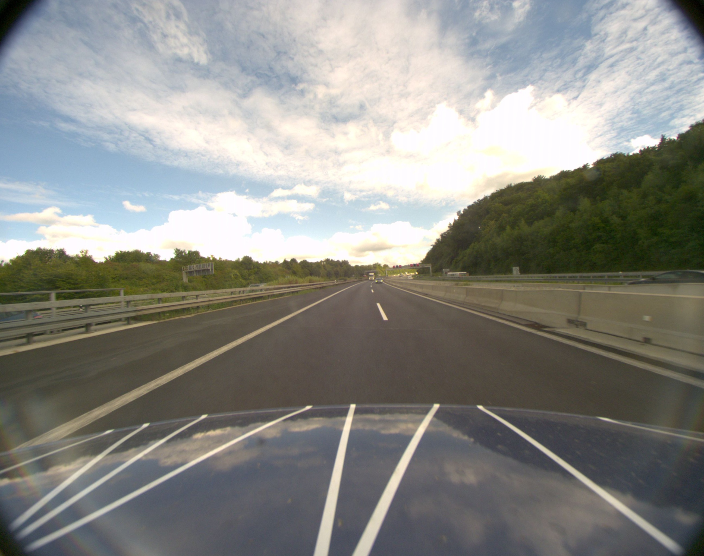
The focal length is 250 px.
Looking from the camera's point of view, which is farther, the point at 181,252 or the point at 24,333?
the point at 181,252

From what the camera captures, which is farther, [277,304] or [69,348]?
[277,304]

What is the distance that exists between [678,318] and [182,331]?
12134mm

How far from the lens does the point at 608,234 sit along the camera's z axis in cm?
3978

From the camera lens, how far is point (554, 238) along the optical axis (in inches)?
2013

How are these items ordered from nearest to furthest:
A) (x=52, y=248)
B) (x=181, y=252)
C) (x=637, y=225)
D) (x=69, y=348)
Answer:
(x=69, y=348) → (x=637, y=225) → (x=52, y=248) → (x=181, y=252)

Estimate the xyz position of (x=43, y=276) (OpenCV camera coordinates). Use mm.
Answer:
(-25442, -379, 20306)

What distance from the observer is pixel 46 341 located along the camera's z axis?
24.1 feet

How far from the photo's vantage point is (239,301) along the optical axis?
1651cm

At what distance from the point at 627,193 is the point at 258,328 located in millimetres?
58574

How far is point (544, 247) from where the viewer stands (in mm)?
53216

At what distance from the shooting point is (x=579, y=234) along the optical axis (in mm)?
44630

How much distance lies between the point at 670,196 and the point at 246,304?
175ft

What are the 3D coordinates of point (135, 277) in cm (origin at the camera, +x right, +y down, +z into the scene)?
(-4539, -67, 5152)

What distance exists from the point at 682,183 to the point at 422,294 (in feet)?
137

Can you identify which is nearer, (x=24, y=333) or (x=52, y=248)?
(x=24, y=333)

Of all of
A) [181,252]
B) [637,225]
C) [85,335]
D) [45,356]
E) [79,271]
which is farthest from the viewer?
[181,252]

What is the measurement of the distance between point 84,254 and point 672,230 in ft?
303

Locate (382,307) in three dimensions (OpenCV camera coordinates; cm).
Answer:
(157, 144, 1324)

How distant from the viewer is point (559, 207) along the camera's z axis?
2292 inches

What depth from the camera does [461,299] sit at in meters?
13.6

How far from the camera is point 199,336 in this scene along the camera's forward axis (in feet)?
25.0

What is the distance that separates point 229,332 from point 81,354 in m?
3.28
